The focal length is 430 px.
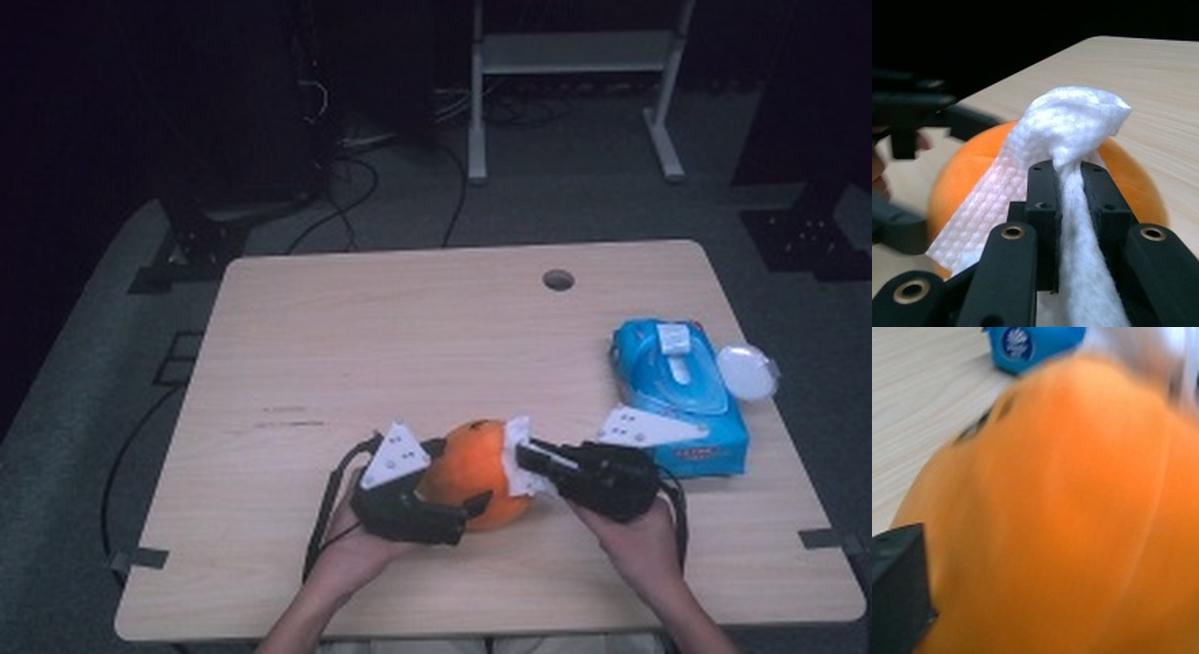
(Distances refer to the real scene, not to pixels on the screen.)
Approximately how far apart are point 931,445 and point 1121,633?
0.236 metres

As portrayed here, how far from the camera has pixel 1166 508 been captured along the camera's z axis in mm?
92

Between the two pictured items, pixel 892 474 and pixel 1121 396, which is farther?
pixel 892 474

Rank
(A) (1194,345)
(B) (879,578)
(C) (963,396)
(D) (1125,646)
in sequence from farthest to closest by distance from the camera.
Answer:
(C) (963,396) → (A) (1194,345) → (D) (1125,646) → (B) (879,578)

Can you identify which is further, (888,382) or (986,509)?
(888,382)

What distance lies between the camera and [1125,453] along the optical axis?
0.309 ft

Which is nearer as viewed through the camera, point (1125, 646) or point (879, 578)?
point (879, 578)

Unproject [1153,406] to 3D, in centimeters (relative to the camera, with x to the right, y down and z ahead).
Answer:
(2.8, -2.0, 10.2)

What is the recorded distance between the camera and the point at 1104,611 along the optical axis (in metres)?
0.089

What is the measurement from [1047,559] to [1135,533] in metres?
0.020

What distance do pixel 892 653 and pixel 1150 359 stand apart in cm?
9.3

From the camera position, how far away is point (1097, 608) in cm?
8.9

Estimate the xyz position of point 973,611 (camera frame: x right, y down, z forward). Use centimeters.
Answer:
(-1.3, 2.4, 8.5)

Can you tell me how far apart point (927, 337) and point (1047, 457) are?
15.21 inches

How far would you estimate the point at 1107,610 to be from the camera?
8.9 cm

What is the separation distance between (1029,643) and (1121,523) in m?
0.033

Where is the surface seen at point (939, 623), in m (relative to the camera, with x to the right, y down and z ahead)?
(-0.019, 0.027, 0.086)

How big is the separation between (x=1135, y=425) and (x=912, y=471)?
20.6 centimetres

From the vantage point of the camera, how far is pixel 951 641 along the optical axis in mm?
84

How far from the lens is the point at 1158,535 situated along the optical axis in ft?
0.298

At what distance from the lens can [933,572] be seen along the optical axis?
0.091 metres

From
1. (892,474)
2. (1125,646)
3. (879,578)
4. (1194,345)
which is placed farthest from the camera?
(892,474)

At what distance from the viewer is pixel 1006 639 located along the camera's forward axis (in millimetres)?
92
